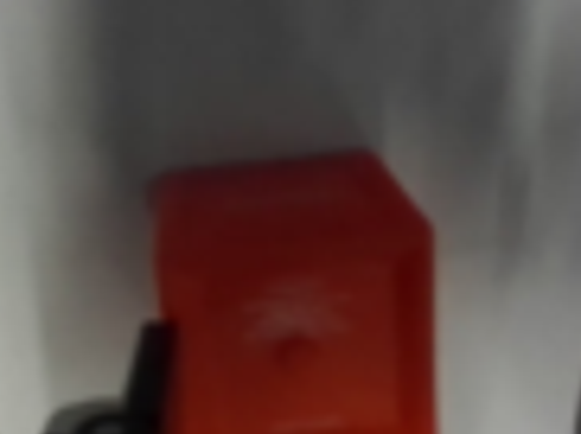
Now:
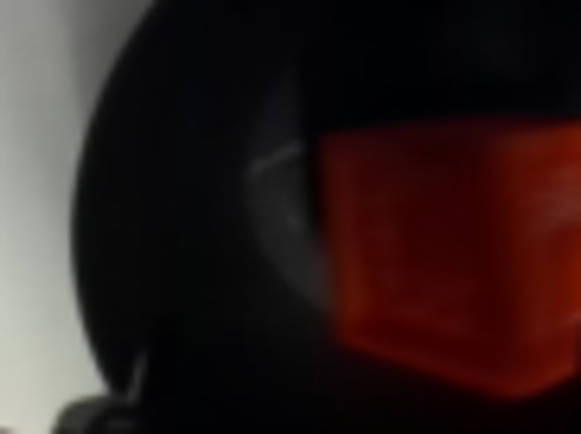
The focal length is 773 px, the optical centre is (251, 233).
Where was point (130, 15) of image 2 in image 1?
out of view
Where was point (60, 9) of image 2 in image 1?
out of view
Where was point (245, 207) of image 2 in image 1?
out of view
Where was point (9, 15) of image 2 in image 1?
out of view
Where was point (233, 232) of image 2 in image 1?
out of view
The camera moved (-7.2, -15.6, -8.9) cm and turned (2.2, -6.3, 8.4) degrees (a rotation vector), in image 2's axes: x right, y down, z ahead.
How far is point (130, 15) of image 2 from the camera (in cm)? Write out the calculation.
Match in image 1: out of view, so can't triangulate
Depth ≈ 21.8 cm
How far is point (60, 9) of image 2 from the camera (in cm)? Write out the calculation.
Match in image 1: out of view, so can't triangulate
Depth ≈ 21.7 cm
